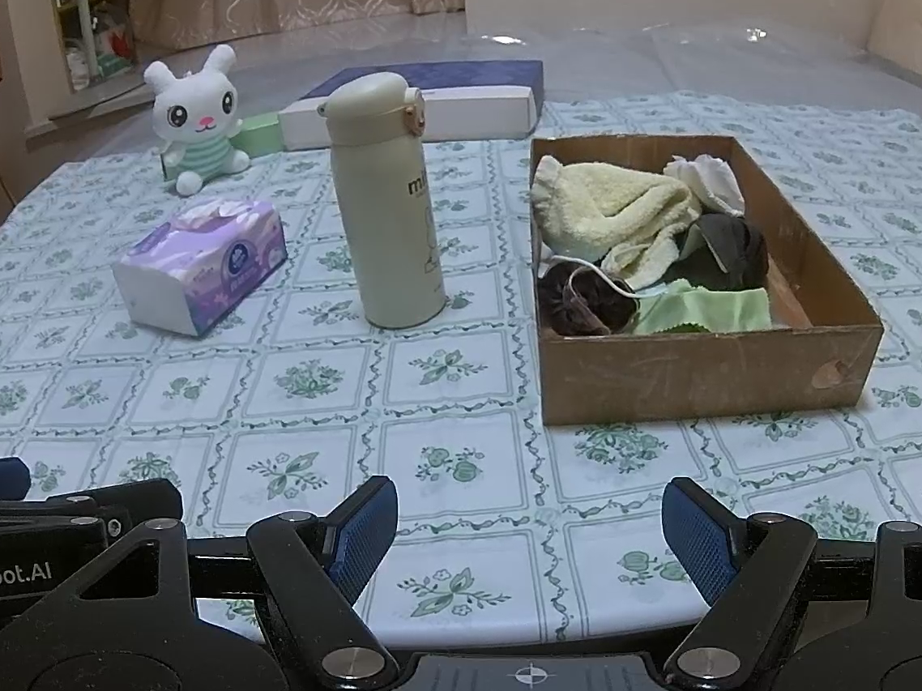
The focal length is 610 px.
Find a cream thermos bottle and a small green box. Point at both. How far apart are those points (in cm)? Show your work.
Cream thermos bottle: pixel (390, 205), depth ~ 40.2 cm
Small green box: pixel (259, 130), depth ~ 77.5 cm
Difference across the image ~ 36.2 cm
Depth difference = 77.5 - 40.2 = 37.3 cm
Total distance = sqrt(difference across the image**2 + depth difference**2) = sqrt(36.2**2 + 37.3**2) = 52.0 cm
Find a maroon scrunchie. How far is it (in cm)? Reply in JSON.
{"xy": [579, 302], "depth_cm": 36.5}
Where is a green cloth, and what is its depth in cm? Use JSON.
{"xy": [693, 310], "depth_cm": 34.0}
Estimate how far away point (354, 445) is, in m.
0.358
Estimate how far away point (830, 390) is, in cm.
35.4
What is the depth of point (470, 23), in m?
1.455
